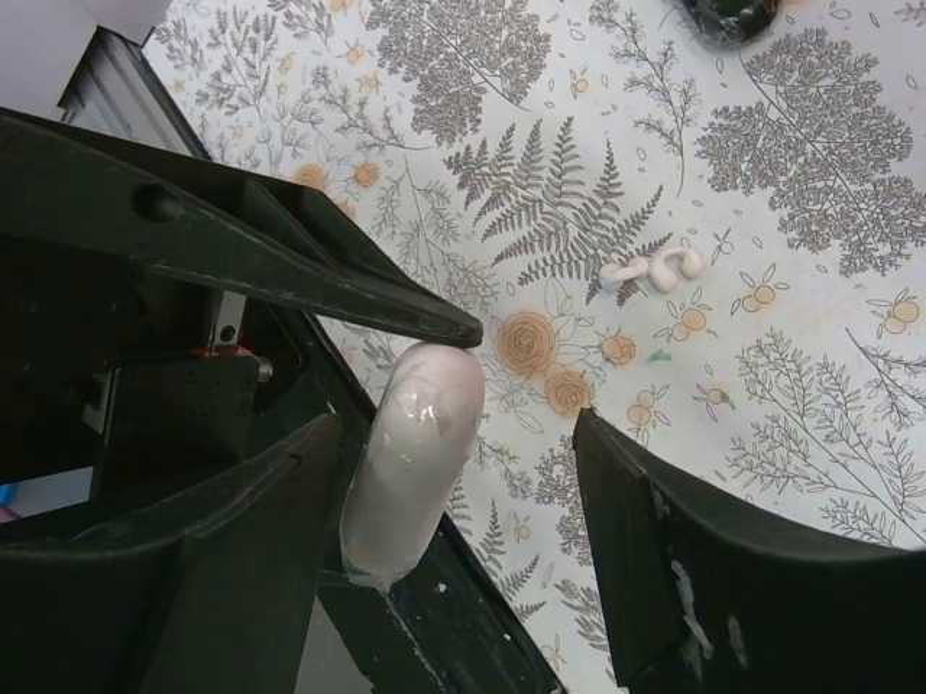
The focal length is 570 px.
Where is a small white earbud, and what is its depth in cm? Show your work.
Pixel: (612, 275)
Edges: (599, 284), (645, 260)
Size in pixels = sqrt((645 - 599)^2 + (284 - 260)^2) = 52 px
True size: about 2.8 cm
Depth = focal length * true size / size in pixels = 570 * 2.8 / 52 = 30.7 cm
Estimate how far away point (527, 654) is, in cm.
35.2
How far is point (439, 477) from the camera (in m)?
0.14
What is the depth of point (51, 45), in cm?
54.2
